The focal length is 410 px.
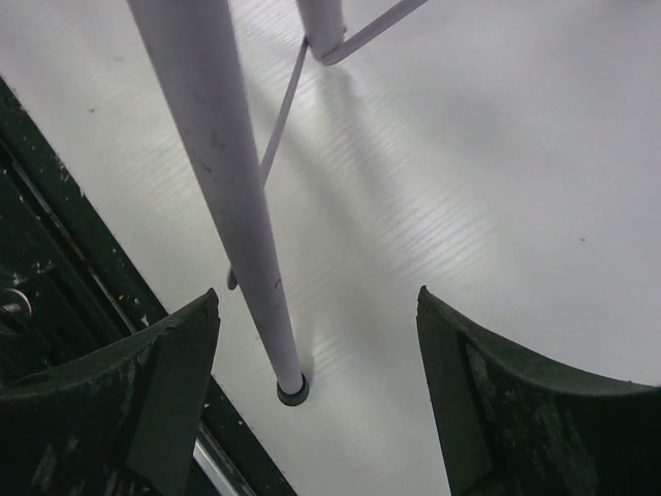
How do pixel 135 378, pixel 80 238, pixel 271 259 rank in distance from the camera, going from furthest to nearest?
pixel 80 238 > pixel 271 259 > pixel 135 378

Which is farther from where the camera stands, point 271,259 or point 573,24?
point 573,24

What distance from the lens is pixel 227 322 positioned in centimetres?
26.0

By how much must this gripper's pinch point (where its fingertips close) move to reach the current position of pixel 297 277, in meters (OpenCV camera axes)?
(-0.016, -0.003, 0.106)

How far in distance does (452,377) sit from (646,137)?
0.23m

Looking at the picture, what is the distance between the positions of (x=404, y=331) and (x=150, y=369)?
0.599 ft

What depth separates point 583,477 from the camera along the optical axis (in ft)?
0.18

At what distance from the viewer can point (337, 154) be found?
24.9cm

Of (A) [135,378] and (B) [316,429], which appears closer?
(A) [135,378]

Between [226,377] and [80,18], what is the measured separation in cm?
24.7

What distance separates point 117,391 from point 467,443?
77mm

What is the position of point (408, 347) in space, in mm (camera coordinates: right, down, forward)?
(47, 61, 253)

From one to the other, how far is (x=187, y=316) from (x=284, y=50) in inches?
7.53

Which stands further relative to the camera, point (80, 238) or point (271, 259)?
point (80, 238)

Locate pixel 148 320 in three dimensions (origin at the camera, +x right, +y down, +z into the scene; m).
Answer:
(-0.123, 0.047, 0.267)

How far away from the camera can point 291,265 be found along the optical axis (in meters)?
0.25

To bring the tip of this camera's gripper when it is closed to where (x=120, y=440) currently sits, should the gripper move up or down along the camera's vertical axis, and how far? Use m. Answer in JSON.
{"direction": "down", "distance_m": 0.018}

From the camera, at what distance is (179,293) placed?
0.851 ft

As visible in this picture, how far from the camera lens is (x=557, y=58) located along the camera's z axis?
238mm

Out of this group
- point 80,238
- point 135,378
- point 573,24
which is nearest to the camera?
point 135,378

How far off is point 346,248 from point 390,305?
0.147ft

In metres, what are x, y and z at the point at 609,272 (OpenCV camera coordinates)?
(0.167, 0.013, 0.242)

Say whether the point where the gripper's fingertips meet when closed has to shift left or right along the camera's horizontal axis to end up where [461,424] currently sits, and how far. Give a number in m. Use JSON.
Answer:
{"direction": "right", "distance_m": 0.037}

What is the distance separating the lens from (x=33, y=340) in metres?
0.27

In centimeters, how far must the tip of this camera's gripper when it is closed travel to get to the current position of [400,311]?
11.4

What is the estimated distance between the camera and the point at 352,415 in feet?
0.84

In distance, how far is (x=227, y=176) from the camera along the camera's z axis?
2.99 inches
